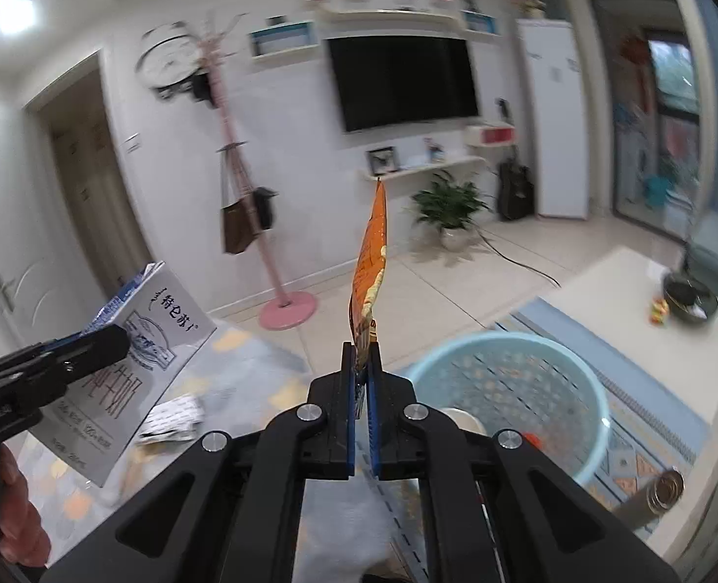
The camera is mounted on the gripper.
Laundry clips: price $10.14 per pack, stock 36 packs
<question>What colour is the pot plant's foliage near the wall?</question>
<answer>The plant's foliage is green.</answer>
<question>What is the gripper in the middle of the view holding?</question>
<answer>It is holding a thin orange packet, seen edge-on, between its two jaws.</answer>
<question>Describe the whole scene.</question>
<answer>This is a living room with a pale tiled floor, a television on a white wall, and a coat stand with bags hanging from it. A potted plant and a guitar stand near the wall, and a large plastic basket sits in front of the gripper. On the left, another black gripper holds a white carton above a patterned cloth.</answer>
<question>How much more distant than pixel (197,206) is pixel (218,290), in m?</question>
<answer>0.27 metres</answer>
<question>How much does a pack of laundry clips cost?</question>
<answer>$10.14 per pack</answer>
